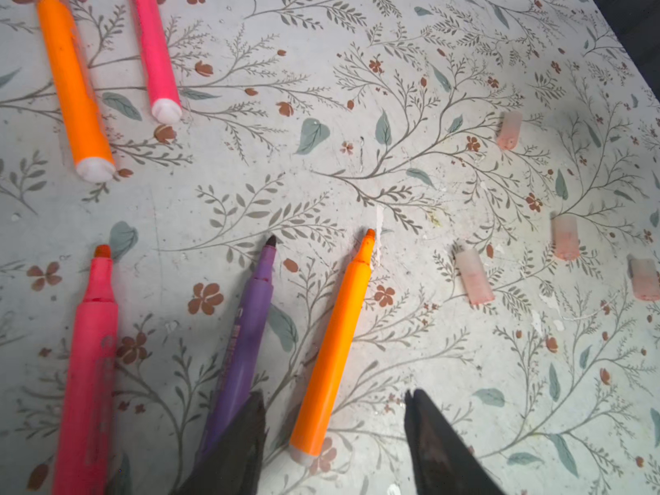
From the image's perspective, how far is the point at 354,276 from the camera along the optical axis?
16.2cm

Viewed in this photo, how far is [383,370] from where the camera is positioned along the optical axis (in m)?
0.164

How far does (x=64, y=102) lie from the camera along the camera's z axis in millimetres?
142

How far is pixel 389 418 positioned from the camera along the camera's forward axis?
157 mm

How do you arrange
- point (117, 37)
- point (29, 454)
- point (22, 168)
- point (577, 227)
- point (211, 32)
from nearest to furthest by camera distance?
point (29, 454) → point (22, 168) → point (117, 37) → point (211, 32) → point (577, 227)

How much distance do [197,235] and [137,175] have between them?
0.045 metres

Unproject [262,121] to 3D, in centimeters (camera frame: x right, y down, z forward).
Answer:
(-4.5, -7.8, 18.6)

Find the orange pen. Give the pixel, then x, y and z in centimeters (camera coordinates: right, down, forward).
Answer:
[336,338], at (0.4, 4.6, 15.0)

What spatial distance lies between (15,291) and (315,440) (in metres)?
0.147

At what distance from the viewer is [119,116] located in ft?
0.525

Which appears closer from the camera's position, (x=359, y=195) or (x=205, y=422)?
(x=205, y=422)

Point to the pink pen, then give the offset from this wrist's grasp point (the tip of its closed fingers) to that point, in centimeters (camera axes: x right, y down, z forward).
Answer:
[87,364], offset (-9.9, -0.7, 2.1)

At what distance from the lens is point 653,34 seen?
0.429 meters

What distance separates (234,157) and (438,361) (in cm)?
17.6

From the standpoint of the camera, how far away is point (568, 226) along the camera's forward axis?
0.780ft

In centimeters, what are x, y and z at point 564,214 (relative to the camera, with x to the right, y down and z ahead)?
(21.0, -2.8, 24.4)

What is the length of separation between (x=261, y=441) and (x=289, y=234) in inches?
4.03

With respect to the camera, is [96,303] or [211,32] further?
[211,32]

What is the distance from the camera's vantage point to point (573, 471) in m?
0.183

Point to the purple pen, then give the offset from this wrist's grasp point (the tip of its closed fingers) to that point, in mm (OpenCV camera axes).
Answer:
(242, 338), offset (-43, -10, 40)
